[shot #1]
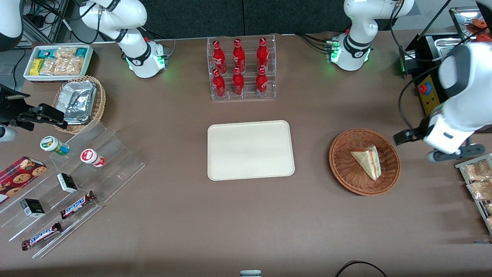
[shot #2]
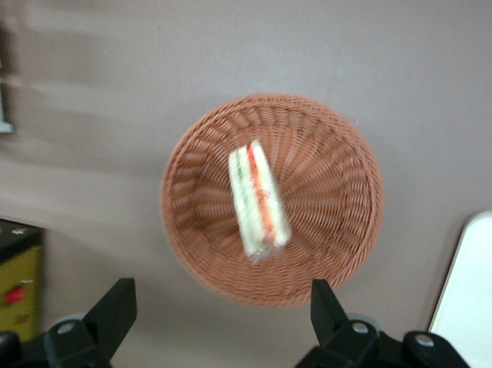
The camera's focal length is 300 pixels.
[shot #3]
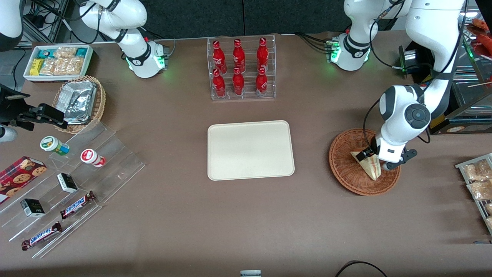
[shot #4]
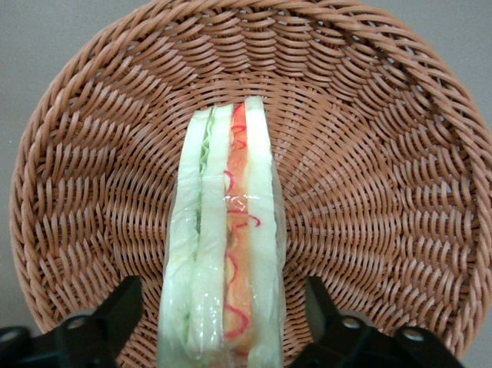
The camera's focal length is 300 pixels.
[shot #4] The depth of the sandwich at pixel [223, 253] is 12.1 centimetres.
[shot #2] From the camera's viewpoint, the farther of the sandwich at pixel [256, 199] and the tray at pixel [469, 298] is the tray.
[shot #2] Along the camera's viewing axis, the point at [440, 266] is 45.1 centimetres out.
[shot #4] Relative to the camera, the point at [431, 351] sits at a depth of 9.0 centimetres.
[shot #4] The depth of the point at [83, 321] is 10.8 centimetres.
